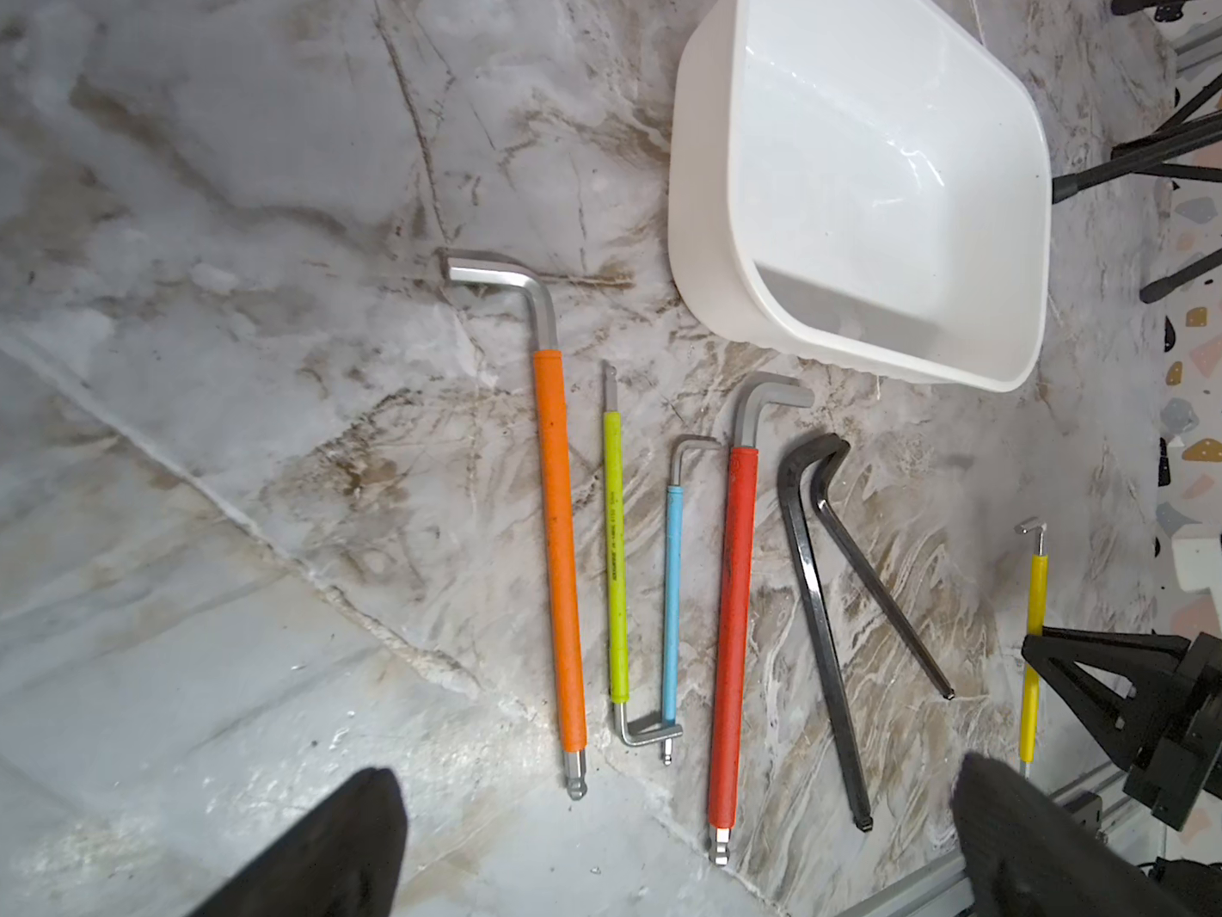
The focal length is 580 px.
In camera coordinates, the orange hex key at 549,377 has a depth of 0.23 m.
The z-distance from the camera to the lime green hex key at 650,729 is 0.27 m.
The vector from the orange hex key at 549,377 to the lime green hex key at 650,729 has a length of 0.16 m.
